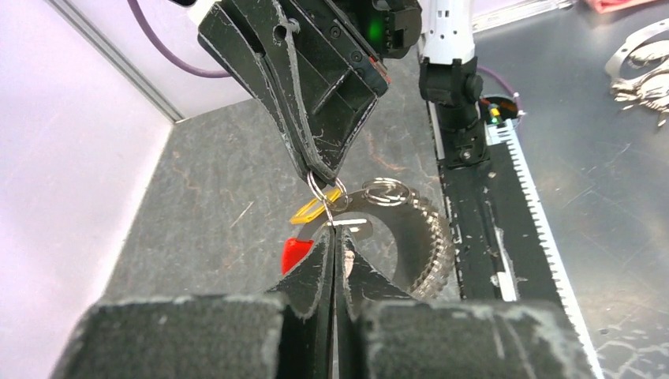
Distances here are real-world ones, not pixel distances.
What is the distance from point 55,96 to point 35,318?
0.444m

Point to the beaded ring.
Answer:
(432, 237)

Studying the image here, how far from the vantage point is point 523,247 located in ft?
1.513

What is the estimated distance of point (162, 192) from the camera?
82.5 cm

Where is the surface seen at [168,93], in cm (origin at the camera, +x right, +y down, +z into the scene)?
(-48.7, -27.5, 96.2)

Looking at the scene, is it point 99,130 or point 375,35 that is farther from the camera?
point 99,130

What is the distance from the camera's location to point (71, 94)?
29.31 inches

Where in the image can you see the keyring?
[319, 194]

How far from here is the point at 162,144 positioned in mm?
946

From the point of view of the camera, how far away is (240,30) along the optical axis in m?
0.182

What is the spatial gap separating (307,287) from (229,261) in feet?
1.938

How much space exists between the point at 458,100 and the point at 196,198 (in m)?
0.582

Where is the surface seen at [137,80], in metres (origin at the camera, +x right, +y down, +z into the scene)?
(-0.540, -0.292, 0.903)

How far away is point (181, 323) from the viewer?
3.2cm

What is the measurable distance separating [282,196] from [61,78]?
21.86 inches

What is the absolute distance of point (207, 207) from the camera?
2.416 ft

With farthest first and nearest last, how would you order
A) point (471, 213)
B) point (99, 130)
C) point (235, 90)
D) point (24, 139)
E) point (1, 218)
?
1. point (235, 90)
2. point (99, 130)
3. point (24, 139)
4. point (1, 218)
5. point (471, 213)

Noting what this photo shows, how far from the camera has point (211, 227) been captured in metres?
0.699

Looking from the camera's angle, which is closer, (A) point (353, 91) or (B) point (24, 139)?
(A) point (353, 91)
